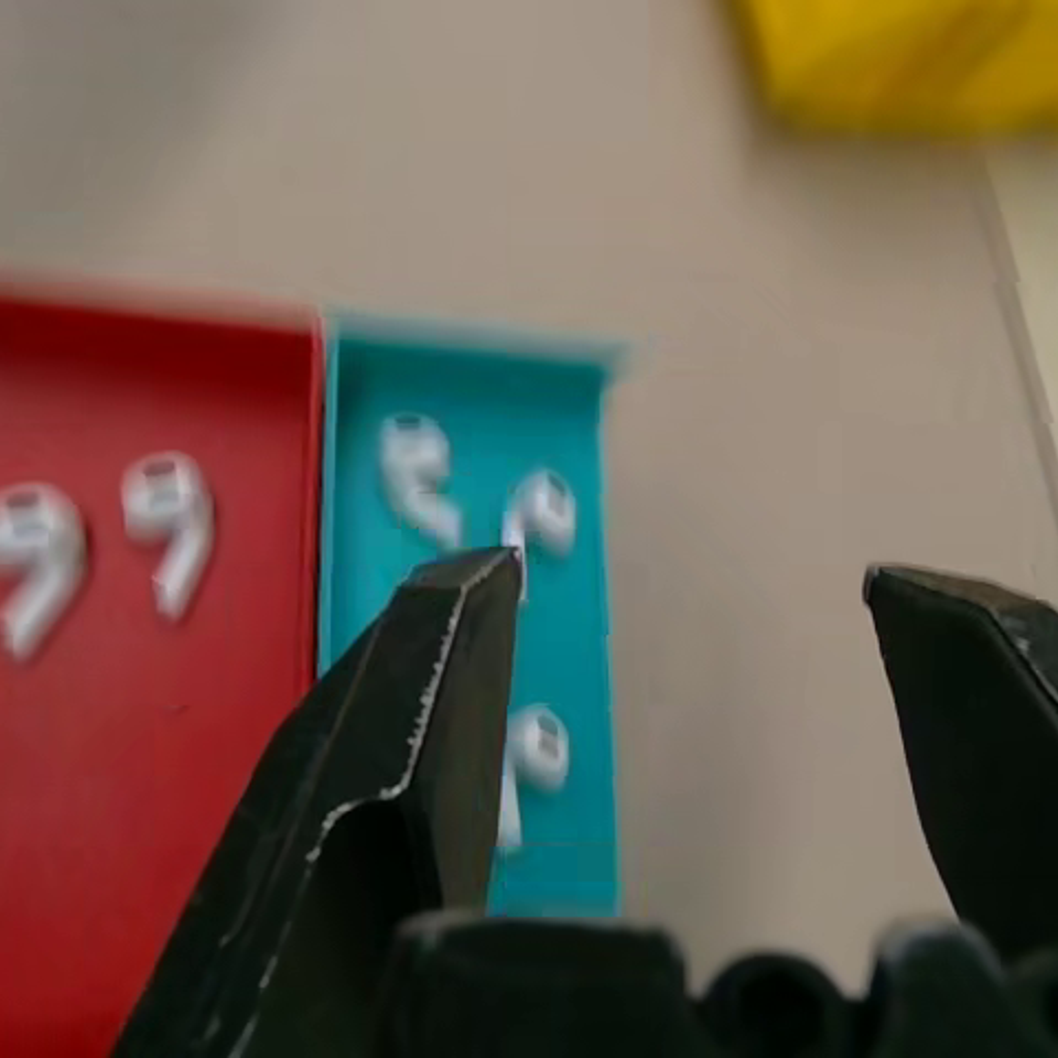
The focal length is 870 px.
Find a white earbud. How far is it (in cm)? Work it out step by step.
Pixel: (27, 523)
Endpoints: (19, 485), (52, 624)
Span in pixels = √((52 − 19)² + (624 − 485)²) = 143 px
True span ≈ 3.3 cm
Depth = focal length × true span ÷ span in pixels = 870 × 3.3 ÷ 143 = 20.1 cm
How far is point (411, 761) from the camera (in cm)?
6.2
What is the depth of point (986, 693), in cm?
7.5
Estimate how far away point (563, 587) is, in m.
0.229
